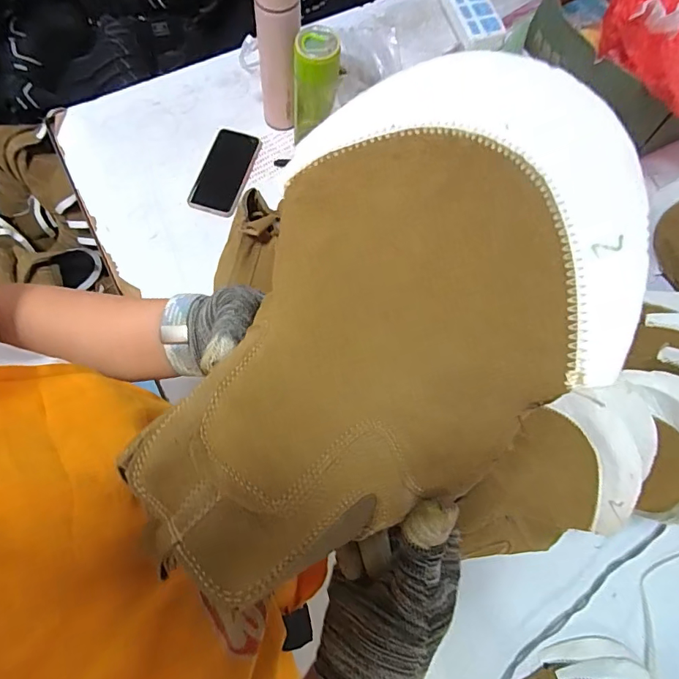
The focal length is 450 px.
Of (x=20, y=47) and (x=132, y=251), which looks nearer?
(x=132, y=251)

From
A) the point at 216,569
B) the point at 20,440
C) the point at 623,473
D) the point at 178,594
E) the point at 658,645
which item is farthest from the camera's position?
the point at 658,645

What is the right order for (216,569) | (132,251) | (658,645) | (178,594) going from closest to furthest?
(216,569) → (178,594) → (658,645) → (132,251)

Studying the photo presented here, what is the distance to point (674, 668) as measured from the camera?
0.568 m

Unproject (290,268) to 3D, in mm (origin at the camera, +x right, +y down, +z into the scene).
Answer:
(-25, -33, 218)

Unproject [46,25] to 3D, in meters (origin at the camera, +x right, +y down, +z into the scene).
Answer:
(-0.892, -0.938, 1.368)

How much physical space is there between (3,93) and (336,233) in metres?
1.685

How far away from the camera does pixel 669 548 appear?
0.631m

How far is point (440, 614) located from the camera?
23.5 cm

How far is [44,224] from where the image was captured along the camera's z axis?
1.447 metres

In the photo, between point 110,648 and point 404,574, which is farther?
point 404,574

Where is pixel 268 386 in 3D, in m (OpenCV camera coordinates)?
(-0.034, 0.023, 0.203)

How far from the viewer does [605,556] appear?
1.994 ft

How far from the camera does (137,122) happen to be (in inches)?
32.63

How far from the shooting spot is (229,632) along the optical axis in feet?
0.797

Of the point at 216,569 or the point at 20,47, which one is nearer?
the point at 216,569

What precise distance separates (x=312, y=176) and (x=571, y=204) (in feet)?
0.390

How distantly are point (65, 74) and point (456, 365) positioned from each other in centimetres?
163.2

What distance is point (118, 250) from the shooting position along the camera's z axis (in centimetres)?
72.5

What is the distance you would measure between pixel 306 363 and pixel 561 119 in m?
0.151

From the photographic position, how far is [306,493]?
0.186 metres

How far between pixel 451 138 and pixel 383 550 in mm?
226

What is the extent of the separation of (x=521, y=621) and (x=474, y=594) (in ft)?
0.221
